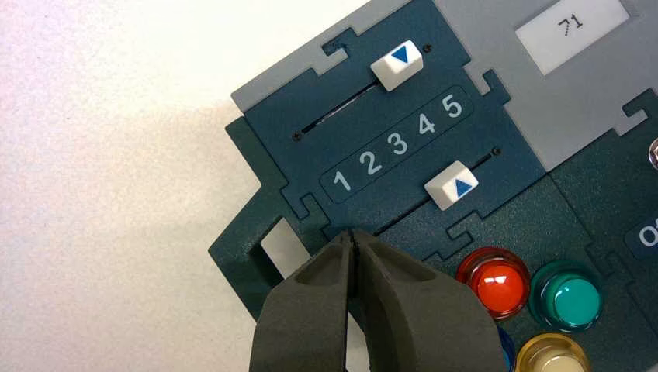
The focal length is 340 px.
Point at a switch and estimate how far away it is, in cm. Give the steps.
Position in the image: (398, 65)
Edge pixels: (378, 79), (419, 51)
Apparent span = √((419 − 378)² + (79 − 51)²) = 50 px
Real span ≈ 1.8 cm
Distance = focal length × real span ÷ apparent span = 340 × 1.8 ÷ 50 = 12.2 cm
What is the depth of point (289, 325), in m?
0.070
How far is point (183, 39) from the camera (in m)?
0.149
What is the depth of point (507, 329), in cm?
14.4
